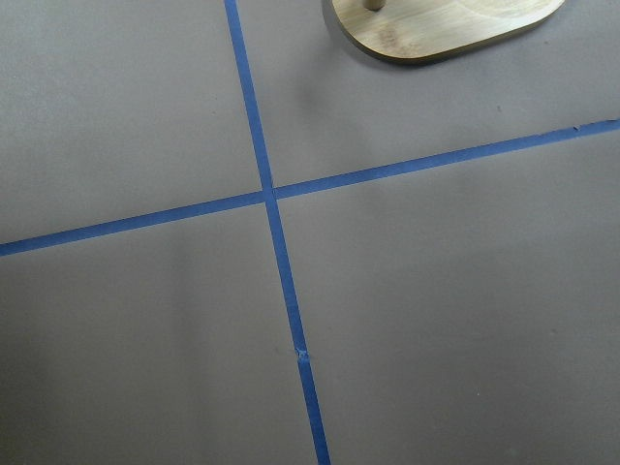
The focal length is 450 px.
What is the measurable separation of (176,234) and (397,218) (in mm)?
183

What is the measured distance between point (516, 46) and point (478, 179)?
12.1cm

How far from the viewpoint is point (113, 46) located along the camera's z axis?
0.381m

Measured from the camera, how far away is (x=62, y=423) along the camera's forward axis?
360 millimetres

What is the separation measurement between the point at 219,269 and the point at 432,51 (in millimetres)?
252

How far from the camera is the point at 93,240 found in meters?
0.371

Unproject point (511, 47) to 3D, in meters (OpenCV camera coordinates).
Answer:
(0.171, -0.159, 0.383)

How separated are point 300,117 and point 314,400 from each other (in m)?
0.232

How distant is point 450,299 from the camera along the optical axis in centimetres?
36.9

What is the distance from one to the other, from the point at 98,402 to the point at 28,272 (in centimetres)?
12.0

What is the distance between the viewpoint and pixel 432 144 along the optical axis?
37.7 cm

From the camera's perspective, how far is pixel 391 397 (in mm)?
363

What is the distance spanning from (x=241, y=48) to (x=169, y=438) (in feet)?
1.069

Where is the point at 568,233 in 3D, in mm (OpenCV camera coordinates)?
(213, -1, 373)

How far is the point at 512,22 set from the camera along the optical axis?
0.375m

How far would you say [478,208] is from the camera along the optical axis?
1.226 feet

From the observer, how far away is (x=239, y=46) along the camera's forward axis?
0.382 meters

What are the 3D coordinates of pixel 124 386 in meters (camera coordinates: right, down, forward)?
(-0.150, 0.122, 0.363)
